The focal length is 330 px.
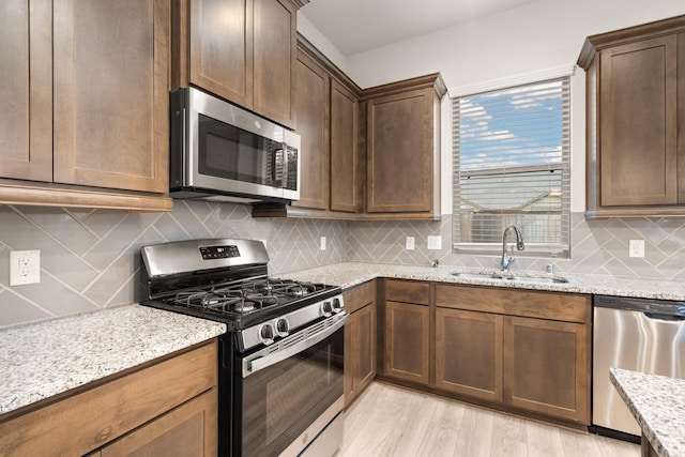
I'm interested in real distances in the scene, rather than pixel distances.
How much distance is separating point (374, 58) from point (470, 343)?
112 inches

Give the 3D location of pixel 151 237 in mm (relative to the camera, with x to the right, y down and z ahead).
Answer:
(-941, 42, 1615)

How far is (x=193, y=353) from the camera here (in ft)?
3.66

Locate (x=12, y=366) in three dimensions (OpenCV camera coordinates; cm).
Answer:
(-85, 36, 85)

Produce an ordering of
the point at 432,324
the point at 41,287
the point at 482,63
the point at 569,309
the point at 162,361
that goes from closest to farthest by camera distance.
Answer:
1. the point at 162,361
2. the point at 41,287
3. the point at 569,309
4. the point at 432,324
5. the point at 482,63

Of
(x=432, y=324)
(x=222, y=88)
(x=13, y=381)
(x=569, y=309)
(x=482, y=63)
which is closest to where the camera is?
(x=13, y=381)

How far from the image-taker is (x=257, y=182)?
5.65 ft

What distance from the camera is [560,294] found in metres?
2.04

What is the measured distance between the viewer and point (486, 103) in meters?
2.86

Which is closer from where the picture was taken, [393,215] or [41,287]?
[41,287]

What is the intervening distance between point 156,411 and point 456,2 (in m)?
3.25

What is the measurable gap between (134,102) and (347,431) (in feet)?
6.89

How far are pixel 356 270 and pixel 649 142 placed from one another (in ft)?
6.91

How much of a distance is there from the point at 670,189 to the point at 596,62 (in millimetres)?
945

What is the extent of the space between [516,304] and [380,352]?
1.07 metres

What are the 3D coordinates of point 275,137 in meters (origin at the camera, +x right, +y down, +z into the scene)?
(-0.37, -0.50, 1.82)

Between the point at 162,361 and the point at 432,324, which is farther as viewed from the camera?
the point at 432,324

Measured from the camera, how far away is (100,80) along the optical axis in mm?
1117

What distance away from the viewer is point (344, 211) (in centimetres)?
276

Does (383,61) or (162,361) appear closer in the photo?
(162,361)

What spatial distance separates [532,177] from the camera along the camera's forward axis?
8.86ft

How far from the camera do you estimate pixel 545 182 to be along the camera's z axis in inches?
104

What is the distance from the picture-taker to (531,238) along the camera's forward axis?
2674 millimetres
